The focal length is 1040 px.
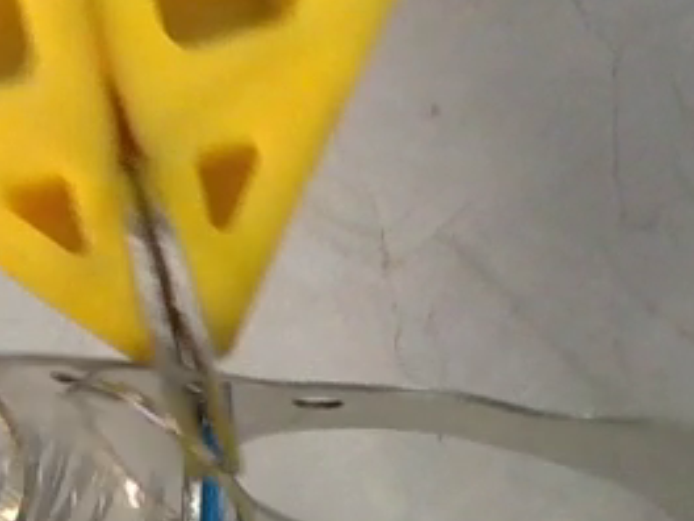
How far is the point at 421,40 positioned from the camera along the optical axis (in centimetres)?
33.2

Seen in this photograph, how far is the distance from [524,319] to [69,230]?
22.5 centimetres

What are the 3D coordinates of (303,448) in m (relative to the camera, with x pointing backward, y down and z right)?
(-0.267, 0.048, -0.012)

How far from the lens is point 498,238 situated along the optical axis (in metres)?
0.298

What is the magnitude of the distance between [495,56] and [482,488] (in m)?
0.136

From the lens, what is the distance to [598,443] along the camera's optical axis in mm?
271

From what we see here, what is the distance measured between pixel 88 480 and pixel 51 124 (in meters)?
0.207

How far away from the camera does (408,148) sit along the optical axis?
12.29 inches

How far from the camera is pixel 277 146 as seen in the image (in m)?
0.073

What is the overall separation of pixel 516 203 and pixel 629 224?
0.031 m

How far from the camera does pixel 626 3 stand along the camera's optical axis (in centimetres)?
34.0

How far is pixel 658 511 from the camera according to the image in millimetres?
263

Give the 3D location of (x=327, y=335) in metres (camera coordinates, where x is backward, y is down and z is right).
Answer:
(-0.282, 0.020, -0.006)

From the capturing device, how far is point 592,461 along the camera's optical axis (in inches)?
10.57

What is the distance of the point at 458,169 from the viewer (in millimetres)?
309

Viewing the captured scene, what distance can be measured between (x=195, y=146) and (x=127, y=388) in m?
0.209

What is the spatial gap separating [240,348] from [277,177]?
20.8cm

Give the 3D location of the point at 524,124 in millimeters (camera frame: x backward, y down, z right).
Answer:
(-317, -40, 51)
